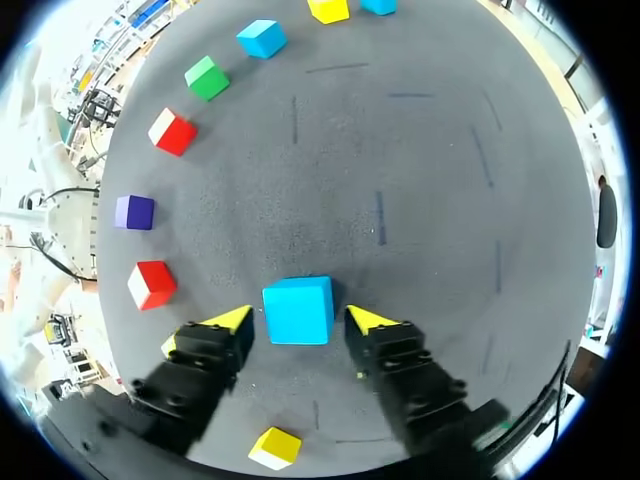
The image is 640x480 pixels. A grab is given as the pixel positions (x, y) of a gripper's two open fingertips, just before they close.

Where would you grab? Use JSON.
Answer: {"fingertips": [[163, 155], [194, 114]]}

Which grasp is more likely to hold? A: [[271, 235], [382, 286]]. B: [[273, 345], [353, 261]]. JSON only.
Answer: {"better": "B", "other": "slips"}

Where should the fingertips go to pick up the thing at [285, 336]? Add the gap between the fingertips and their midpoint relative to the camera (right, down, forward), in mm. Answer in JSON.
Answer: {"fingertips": [[299, 240], [304, 358]], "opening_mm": 73, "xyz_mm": [-3, 41, 116]}

